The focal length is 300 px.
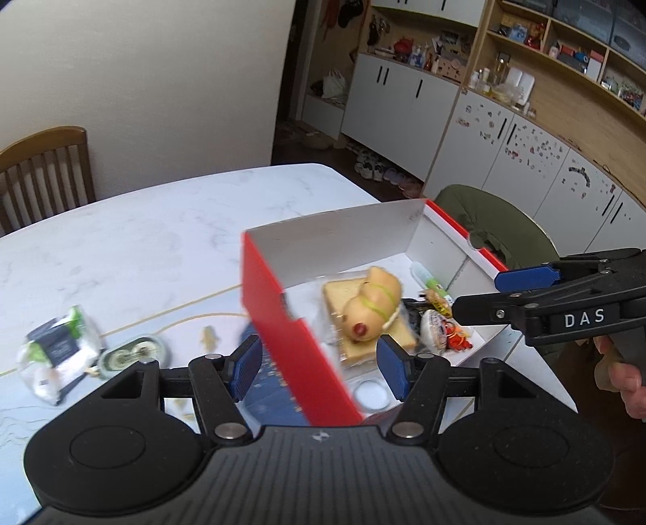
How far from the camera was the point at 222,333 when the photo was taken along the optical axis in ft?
1.056

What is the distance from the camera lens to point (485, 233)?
2.196 ft

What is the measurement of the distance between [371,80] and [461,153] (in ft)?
3.210

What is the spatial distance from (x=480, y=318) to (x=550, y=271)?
93 mm

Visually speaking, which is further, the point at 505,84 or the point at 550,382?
the point at 505,84

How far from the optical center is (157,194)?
19.02 inches

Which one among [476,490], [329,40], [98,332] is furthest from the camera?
[329,40]

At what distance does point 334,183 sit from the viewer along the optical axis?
0.616 meters

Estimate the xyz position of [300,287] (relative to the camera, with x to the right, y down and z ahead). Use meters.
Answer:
(-0.025, 0.023, 0.389)

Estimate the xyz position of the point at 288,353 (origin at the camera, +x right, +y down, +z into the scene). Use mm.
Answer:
(-28, 75, 262)

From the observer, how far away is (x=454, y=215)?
2.350 ft

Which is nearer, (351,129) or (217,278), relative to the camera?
(217,278)

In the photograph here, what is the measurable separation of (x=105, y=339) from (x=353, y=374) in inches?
11.25

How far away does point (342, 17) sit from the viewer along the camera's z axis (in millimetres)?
2163

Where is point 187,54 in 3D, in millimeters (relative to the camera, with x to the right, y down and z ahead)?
(-491, -792, 825)

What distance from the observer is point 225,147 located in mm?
1215

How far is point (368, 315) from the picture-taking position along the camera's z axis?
0.893 feet

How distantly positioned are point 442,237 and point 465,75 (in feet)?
6.058

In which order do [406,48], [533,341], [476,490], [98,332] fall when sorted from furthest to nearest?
[406,48] > [98,332] > [533,341] > [476,490]

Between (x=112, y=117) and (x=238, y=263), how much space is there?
0.930 m

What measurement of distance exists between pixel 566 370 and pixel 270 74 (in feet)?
7.229

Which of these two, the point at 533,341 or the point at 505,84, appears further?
the point at 505,84

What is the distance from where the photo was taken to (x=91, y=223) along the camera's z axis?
399mm
